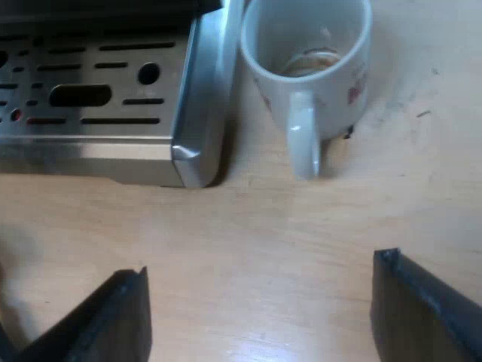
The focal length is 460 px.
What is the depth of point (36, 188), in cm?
41.8
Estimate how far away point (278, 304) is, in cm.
33.6
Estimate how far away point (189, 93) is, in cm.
34.2
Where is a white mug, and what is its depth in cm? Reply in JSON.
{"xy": [315, 105], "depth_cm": 29.3}
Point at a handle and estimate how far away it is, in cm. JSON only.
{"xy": [302, 132], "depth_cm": 28.6}
